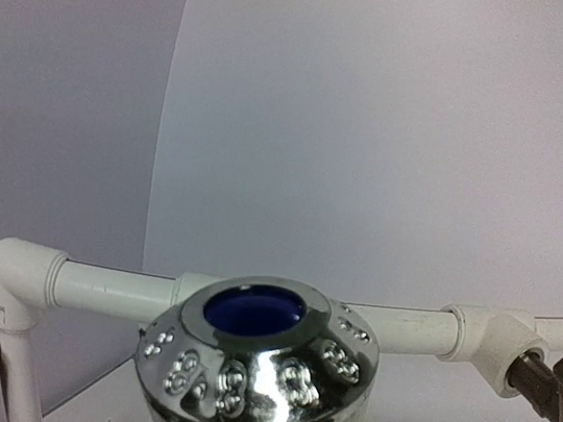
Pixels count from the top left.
Query: Given the point at (205, 303) and the point at (409, 85), return the one closer to the camera.
Result: the point at (205, 303)
Query: How much is the distance from the point at (168, 148) to the point at (504, 83)?
Result: 654 millimetres
Query: How much farther from the viewer is the point at (528, 143) than the point at (45, 106)?
Result: 127 millimetres
Query: Say which is nearer to the lens: the point at (504, 83) or the point at (168, 148).
Result: the point at (504, 83)
Query: For this image, determine the depth of the point at (155, 85).
Result: 639 millimetres
Query: From the point at (155, 85), how far is the point at (409, 85)?
Result: 471 millimetres
Query: Can you estimate how far the point at (205, 303) is from the point at (45, 106)?
Result: 487 millimetres
